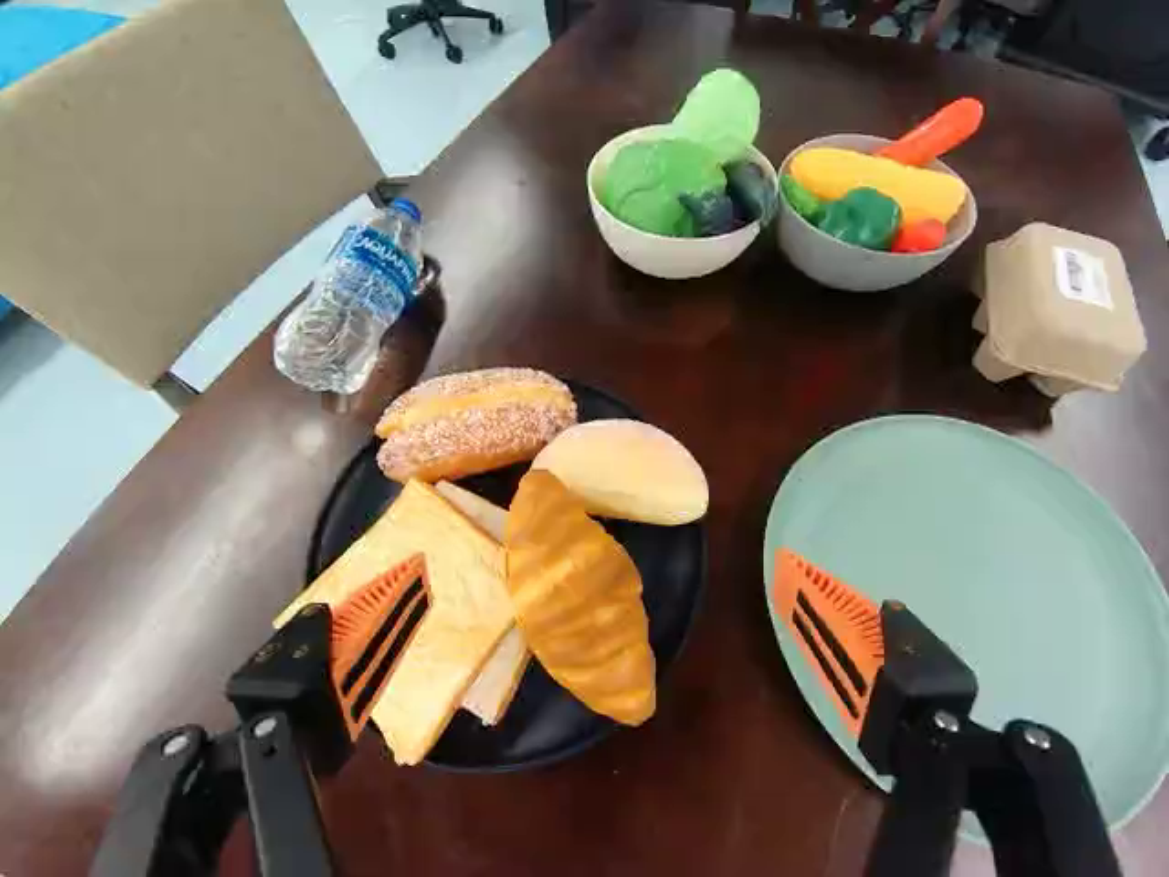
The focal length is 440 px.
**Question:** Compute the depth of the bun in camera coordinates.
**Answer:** 26.4 cm

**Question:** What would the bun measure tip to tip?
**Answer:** 10.8 cm

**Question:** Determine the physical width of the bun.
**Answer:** 6.0 cm

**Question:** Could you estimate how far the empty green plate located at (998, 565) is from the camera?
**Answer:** 28.4 cm

